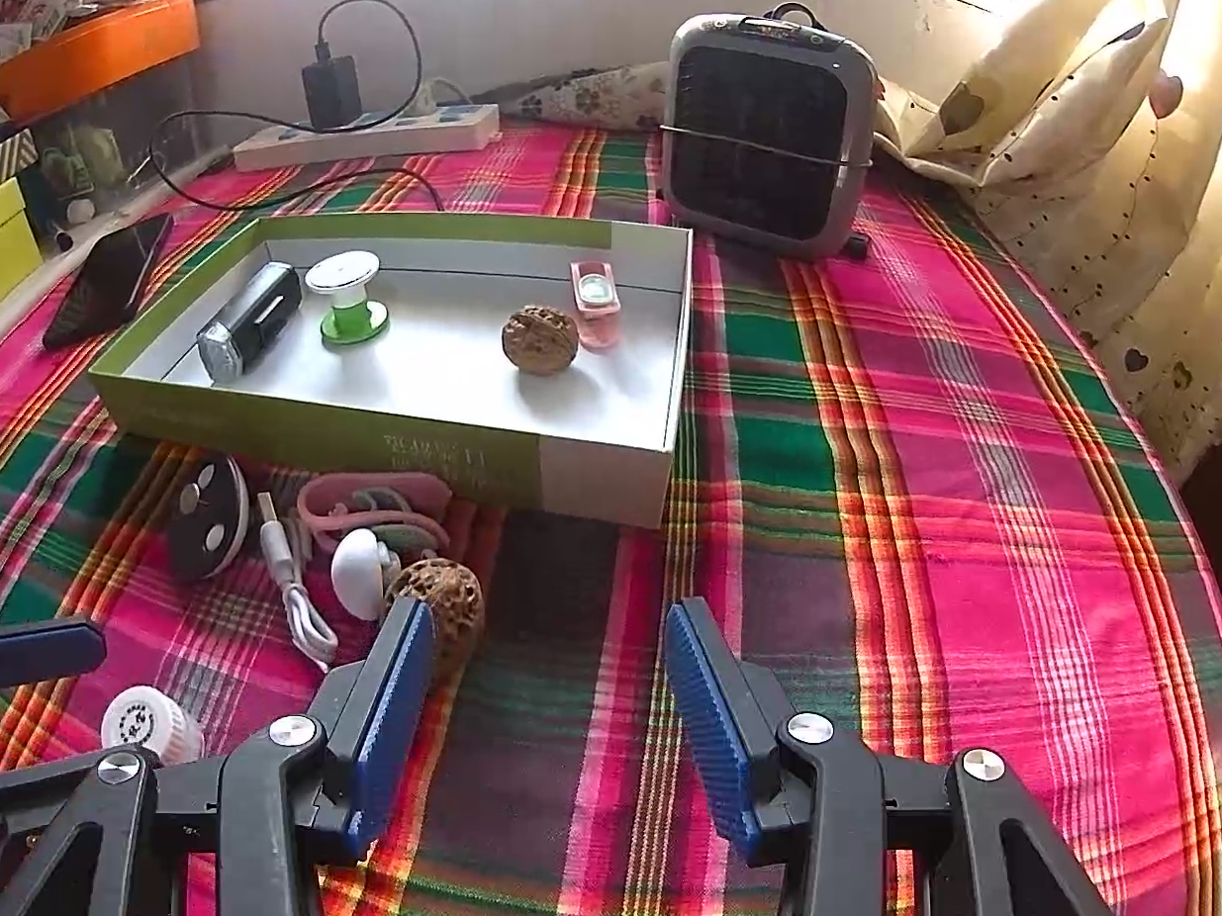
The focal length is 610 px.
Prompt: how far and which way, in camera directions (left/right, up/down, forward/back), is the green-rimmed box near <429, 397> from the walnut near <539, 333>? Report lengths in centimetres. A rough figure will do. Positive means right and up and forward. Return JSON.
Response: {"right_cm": -4, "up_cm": -2, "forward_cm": 1}

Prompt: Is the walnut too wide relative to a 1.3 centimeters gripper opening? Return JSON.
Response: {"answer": true}

